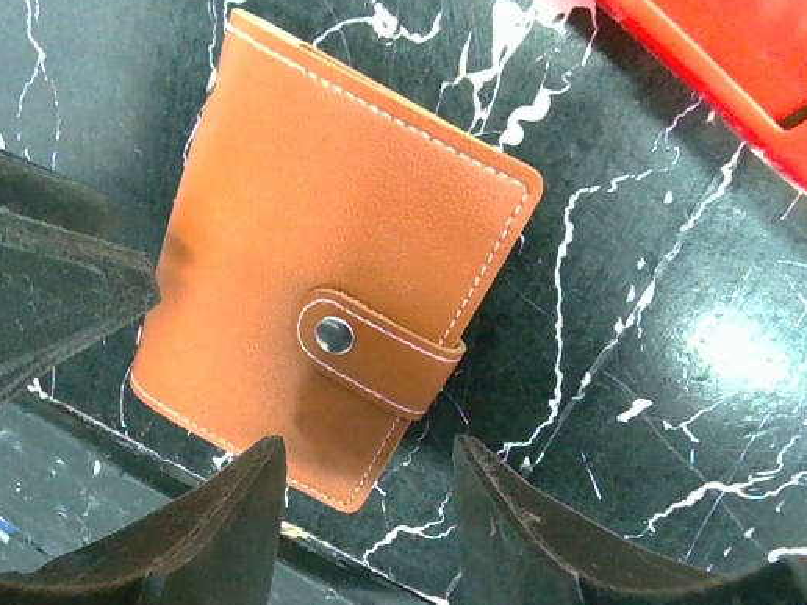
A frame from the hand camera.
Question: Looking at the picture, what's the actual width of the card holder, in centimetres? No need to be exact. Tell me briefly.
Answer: About 8 cm.

